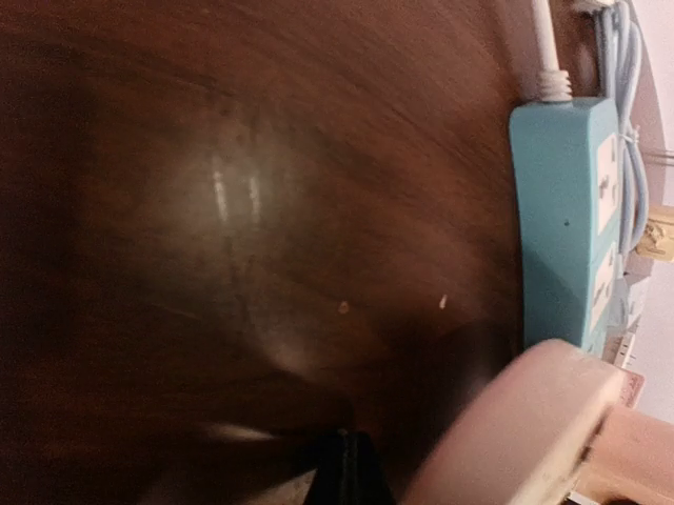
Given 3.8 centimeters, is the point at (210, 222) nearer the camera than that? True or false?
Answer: False
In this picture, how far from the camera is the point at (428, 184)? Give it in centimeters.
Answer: 9.4 centimeters
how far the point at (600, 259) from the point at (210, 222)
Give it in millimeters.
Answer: 139 millimeters
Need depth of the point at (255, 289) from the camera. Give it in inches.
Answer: 2.8 inches
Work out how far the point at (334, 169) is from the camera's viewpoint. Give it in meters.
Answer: 0.076 meters
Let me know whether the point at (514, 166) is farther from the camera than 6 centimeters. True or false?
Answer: True
